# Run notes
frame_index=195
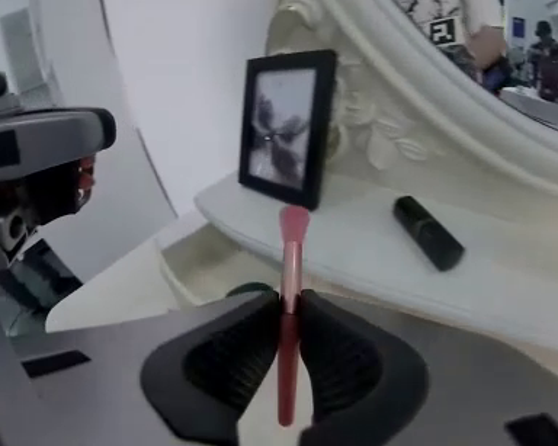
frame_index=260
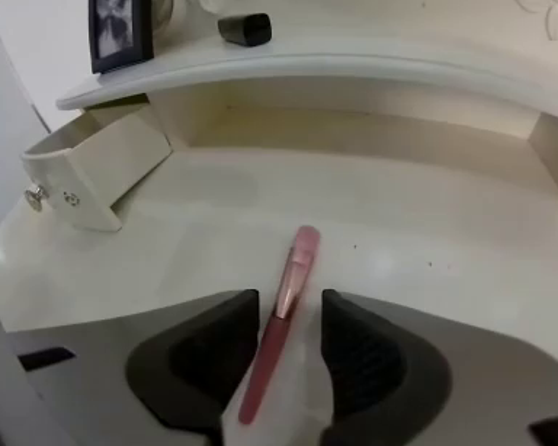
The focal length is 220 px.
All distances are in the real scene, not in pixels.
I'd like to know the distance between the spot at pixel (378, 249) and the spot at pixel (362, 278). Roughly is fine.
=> 2cm
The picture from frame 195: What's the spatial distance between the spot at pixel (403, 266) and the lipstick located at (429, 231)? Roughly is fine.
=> 3cm
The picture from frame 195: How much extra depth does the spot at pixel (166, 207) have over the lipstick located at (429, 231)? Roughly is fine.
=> 96cm
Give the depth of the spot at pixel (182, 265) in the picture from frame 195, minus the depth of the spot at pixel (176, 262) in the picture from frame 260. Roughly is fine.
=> 13cm
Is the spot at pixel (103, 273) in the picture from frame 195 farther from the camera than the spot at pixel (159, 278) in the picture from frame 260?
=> yep
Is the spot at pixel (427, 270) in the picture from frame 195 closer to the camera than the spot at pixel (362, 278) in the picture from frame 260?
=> nope
